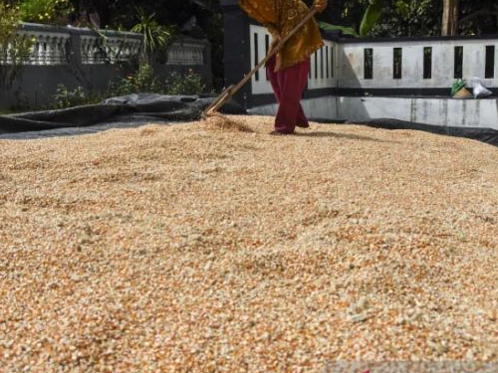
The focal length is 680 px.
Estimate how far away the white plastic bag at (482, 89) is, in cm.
818.0
